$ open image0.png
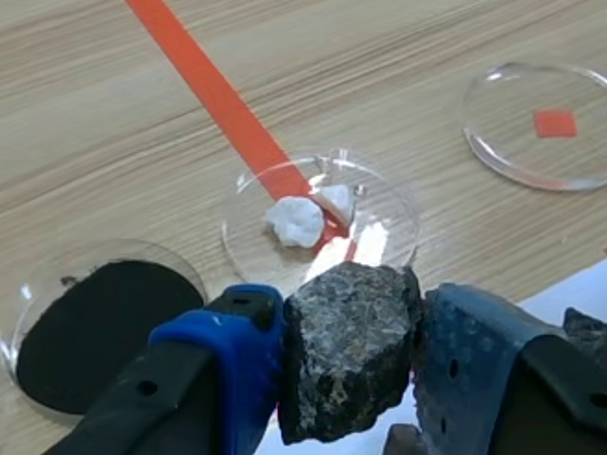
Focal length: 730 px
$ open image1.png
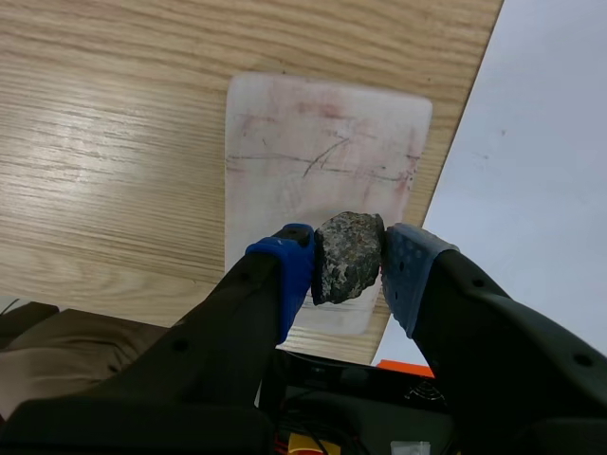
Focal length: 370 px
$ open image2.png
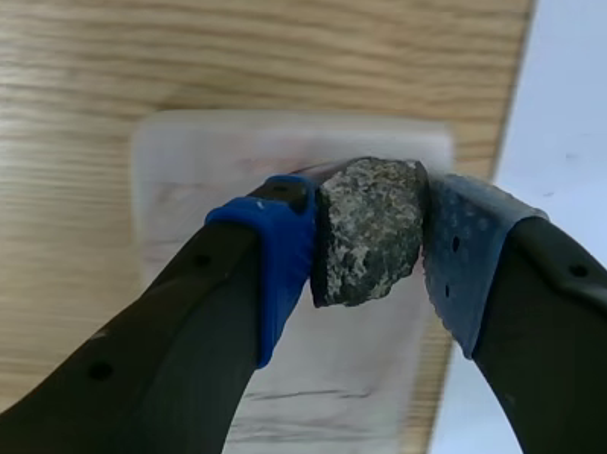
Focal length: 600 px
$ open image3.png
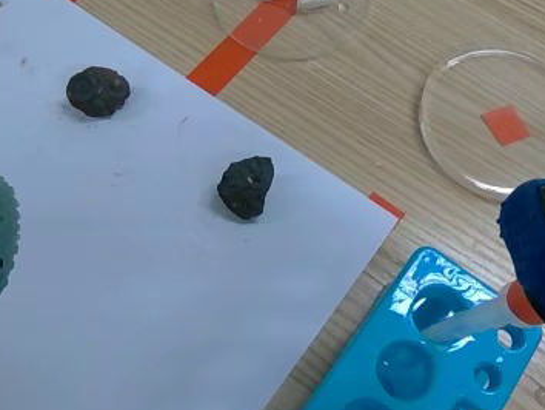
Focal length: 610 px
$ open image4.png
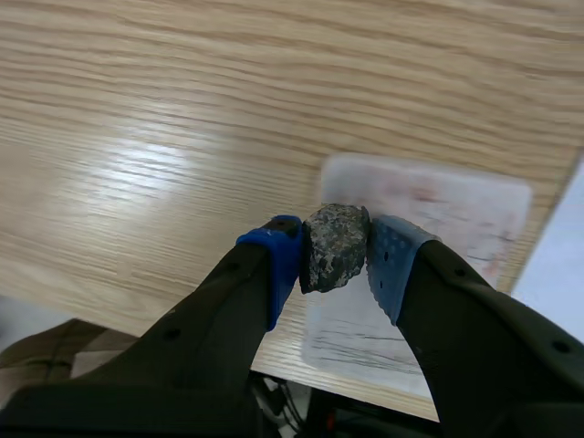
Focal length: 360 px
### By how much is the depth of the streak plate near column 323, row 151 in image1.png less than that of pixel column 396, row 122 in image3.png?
7.5 inches

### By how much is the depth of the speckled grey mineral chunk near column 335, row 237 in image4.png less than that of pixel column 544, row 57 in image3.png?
7.7 inches

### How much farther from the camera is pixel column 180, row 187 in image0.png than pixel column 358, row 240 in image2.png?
9.0 inches

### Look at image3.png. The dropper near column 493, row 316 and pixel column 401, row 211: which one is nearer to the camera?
the dropper near column 493, row 316

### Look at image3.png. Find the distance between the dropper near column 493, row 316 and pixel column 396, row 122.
approx. 6.1 inches

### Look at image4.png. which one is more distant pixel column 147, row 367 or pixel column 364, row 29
pixel column 364, row 29

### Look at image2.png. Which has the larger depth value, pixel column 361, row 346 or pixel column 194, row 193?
pixel column 361, row 346

